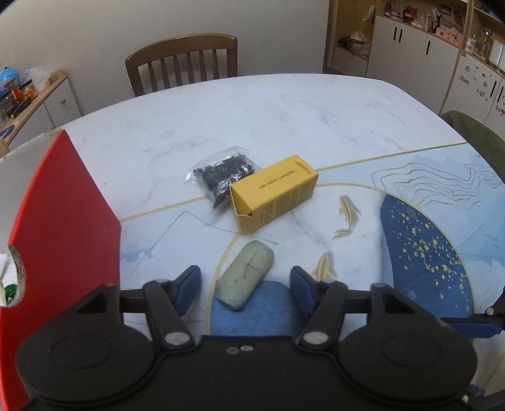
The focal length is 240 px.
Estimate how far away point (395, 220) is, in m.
0.192
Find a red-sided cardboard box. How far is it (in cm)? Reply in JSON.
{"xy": [60, 228], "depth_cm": 9.0}
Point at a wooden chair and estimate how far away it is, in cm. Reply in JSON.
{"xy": [183, 46], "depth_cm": 64.4}
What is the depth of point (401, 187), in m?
0.218
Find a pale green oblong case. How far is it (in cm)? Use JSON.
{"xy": [244, 278], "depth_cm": 15.0}
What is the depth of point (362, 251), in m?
0.173
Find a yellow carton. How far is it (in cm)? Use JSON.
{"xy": [273, 193], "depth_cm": 17.1}
